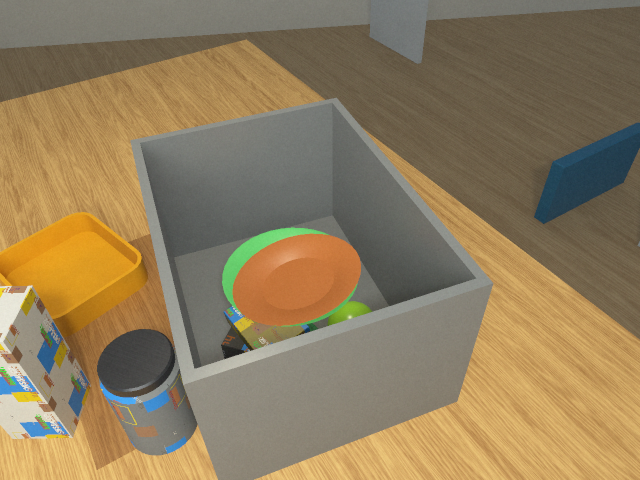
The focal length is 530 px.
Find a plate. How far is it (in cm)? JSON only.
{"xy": [296, 279], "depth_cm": 68.1}
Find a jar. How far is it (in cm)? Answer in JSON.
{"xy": [147, 391], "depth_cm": 52.8}
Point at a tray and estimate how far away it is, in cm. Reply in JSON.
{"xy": [75, 269], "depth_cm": 83.5}
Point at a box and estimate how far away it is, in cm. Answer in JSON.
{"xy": [36, 370], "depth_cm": 55.5}
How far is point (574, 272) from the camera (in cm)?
202.5
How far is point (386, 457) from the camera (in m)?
0.608
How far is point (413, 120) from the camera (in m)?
2.868
